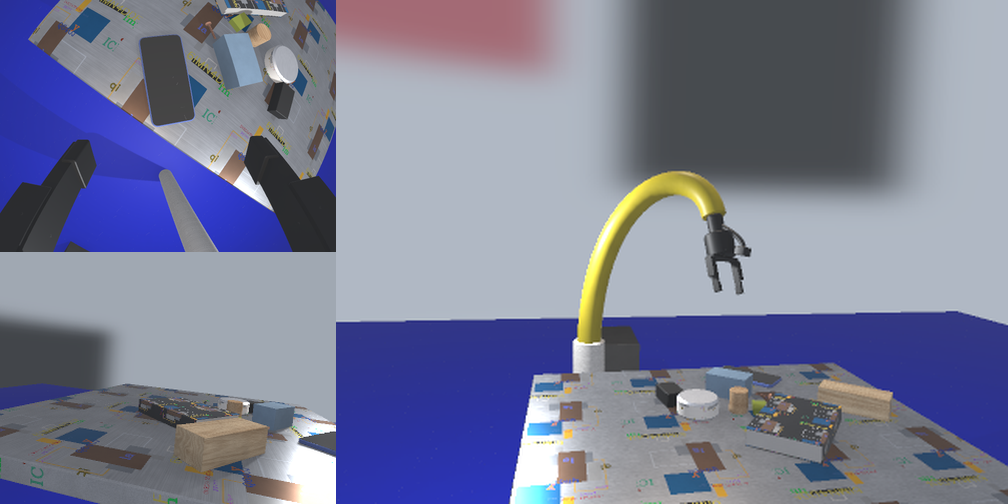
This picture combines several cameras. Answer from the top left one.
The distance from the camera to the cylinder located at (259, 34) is 26.6 centimetres.
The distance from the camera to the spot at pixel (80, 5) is 25.1 centimetres.
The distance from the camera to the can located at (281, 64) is 28.9 centimetres.
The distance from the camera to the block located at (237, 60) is 25.7 centimetres.
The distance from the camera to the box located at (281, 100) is 29.9 centimetres.
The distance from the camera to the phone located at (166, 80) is 28.1 centimetres.
